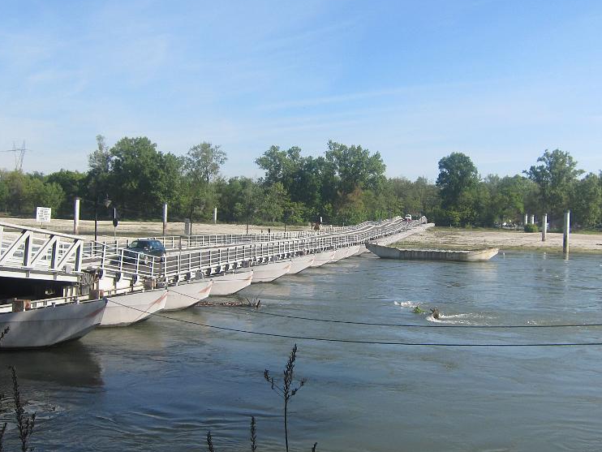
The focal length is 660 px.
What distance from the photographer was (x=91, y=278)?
22.9 meters

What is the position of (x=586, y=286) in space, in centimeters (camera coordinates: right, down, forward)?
(1782, 380, 4050)

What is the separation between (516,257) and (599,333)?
4569cm

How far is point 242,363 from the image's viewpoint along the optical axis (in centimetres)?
1869

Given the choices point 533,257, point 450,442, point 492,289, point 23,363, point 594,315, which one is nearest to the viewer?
point 450,442

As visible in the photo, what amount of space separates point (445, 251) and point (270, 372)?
4786 cm

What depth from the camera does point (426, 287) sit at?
131 ft

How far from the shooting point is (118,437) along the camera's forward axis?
1254 cm

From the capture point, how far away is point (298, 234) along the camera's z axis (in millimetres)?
61174

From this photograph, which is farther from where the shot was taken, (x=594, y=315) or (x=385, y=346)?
(x=594, y=315)

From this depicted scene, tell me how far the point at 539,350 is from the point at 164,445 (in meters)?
13.2

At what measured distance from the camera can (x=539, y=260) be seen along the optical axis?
64681mm

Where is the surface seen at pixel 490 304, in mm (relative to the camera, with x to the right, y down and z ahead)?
(9359, 3895, 32330)

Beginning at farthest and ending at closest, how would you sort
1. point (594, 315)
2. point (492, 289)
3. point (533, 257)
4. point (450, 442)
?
point (533, 257) > point (492, 289) > point (594, 315) > point (450, 442)

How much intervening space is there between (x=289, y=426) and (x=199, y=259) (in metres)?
19.7

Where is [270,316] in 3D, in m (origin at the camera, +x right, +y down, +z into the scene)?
(-1.25, 3.73, 27.51)

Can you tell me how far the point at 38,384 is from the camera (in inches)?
631

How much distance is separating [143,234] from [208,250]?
4110 centimetres

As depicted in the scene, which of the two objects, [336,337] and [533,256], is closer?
[336,337]

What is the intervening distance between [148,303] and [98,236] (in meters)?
39.0

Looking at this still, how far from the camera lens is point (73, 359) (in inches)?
734

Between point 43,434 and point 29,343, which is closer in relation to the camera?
point 43,434

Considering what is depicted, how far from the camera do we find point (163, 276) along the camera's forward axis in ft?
88.8
